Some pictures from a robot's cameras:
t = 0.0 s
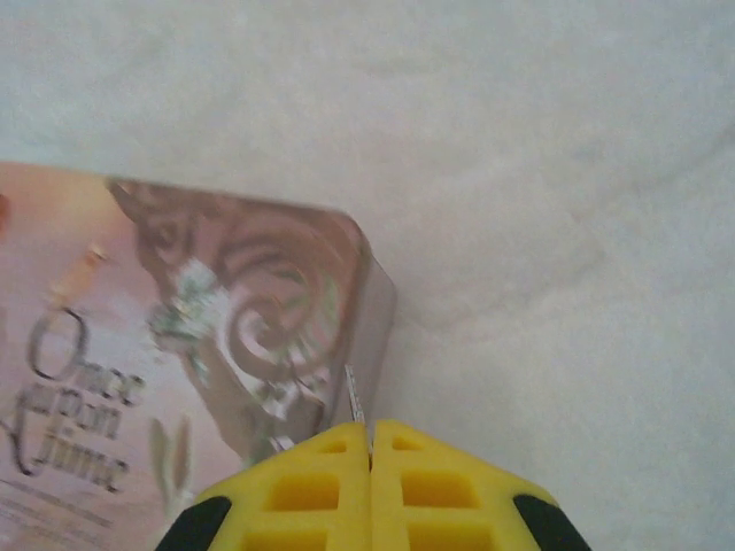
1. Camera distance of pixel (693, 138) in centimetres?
21.5
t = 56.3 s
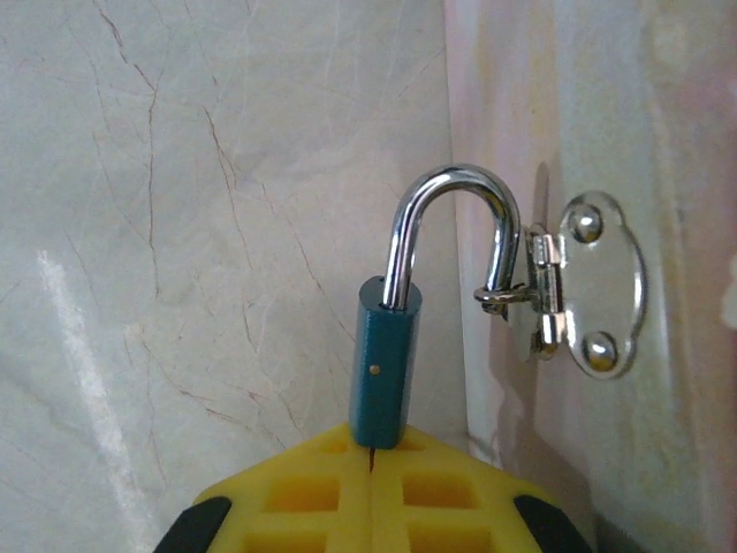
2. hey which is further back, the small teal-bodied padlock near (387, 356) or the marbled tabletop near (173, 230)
marbled tabletop
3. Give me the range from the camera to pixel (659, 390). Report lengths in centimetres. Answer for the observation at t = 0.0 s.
19.4
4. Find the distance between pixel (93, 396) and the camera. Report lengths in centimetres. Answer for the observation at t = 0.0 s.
16.2
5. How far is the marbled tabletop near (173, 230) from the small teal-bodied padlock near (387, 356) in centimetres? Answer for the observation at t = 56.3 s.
8.4
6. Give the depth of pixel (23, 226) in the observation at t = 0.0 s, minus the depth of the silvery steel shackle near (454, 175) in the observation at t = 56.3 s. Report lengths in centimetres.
11.7
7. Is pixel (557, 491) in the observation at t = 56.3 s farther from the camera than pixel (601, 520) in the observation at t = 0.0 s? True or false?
False
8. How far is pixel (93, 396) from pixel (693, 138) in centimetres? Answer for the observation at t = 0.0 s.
28.5
